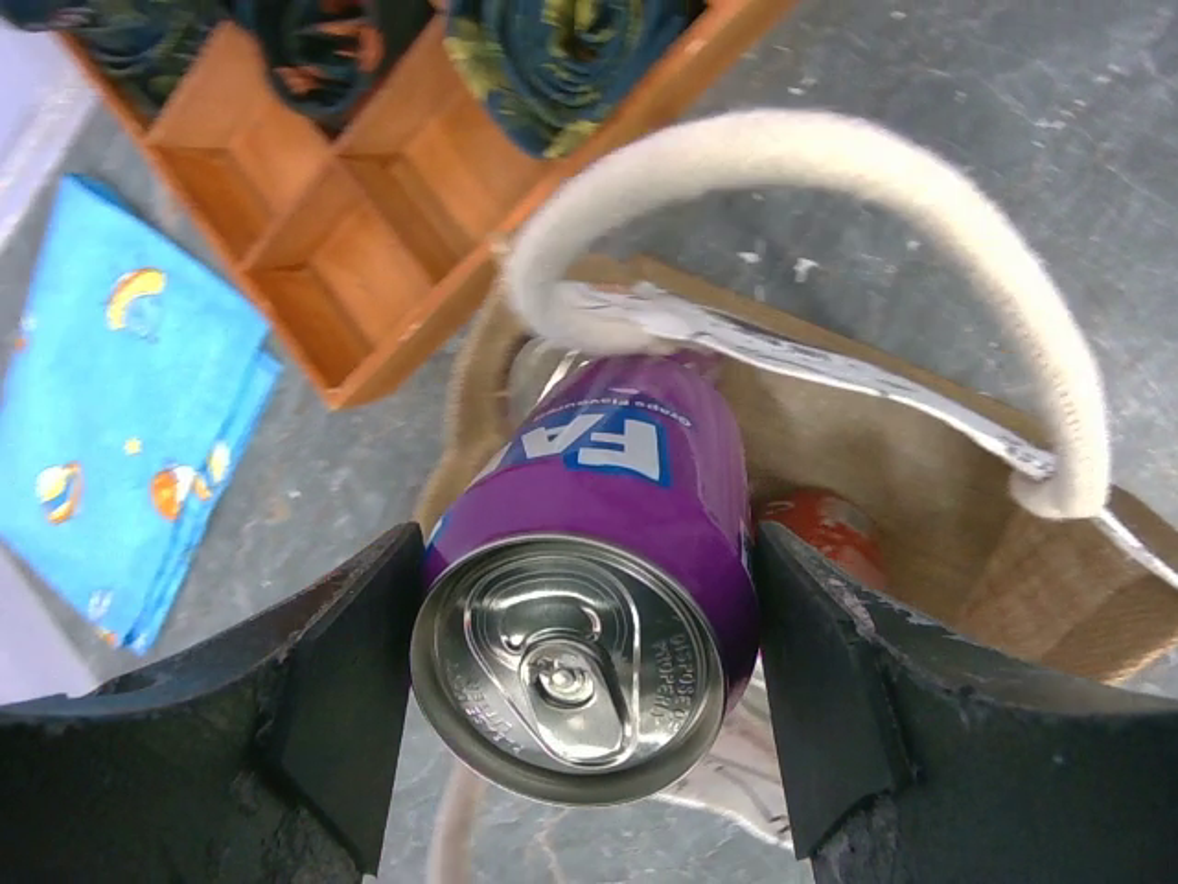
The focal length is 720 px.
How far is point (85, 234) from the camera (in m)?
0.449
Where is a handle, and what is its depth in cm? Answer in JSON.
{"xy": [750, 148], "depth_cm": 9.9}
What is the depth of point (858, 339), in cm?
32.3
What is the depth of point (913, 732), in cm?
7.0
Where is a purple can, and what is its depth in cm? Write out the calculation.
Location: (582, 654)
Edge pixels: (427, 595), (748, 569)
Size in pixels = √((748 − 427)² + (595 − 569)²) = 322 px
Real size ≈ 5.4 cm
Distance from the camera = focal length × real size ÷ size in pixels = 720 × 5.4 ÷ 322 = 12.1 cm
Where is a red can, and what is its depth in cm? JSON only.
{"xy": [823, 520], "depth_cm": 31.8}
